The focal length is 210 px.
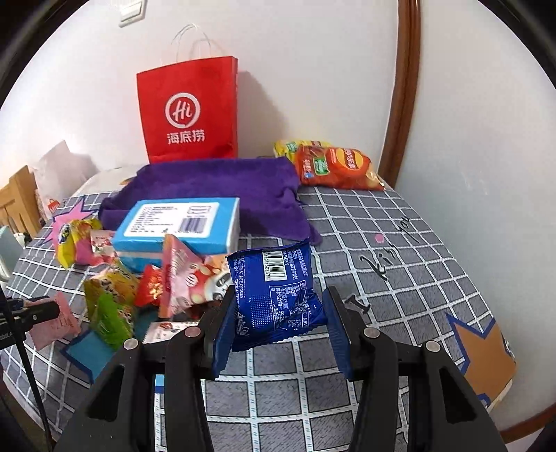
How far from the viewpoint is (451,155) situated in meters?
0.375

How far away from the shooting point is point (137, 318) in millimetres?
181

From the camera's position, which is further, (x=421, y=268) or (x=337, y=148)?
(x=337, y=148)

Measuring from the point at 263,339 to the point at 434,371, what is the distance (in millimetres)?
79

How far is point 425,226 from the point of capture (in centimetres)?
35.2

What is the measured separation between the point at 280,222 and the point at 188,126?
32.4 cm

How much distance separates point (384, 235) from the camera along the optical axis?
32.0 centimetres

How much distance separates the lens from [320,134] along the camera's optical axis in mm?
570

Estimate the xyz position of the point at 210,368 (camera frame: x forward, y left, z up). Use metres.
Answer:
(0.062, 0.025, -0.046)

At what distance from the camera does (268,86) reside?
464 millimetres

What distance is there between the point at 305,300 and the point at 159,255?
0.185 m

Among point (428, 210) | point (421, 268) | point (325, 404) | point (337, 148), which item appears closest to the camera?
point (325, 404)

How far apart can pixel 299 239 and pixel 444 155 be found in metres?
0.456

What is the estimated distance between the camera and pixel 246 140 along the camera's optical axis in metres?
0.554

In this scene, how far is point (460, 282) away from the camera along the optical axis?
23.8 centimetres

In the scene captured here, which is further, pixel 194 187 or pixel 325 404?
pixel 194 187

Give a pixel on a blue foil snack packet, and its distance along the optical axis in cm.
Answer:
[278,295], 10.7 cm

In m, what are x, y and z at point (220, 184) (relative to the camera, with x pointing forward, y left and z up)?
(0.412, 0.126, 0.106)
